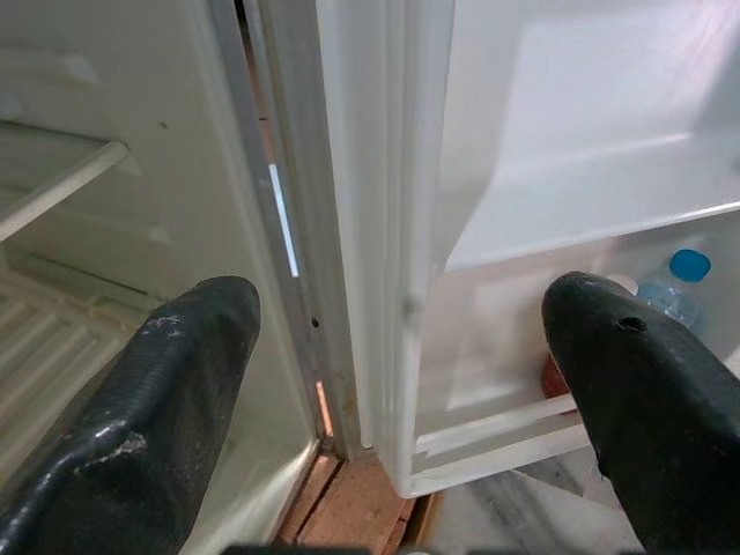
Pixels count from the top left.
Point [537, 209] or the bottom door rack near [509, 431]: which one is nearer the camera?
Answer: point [537, 209]
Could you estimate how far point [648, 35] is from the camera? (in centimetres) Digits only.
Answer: 26.7
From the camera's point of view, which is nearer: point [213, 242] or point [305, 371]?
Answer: point [213, 242]
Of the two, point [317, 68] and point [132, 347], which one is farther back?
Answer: point [317, 68]
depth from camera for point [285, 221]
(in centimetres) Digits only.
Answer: 31.8
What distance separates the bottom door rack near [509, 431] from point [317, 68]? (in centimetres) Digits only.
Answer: 37.6
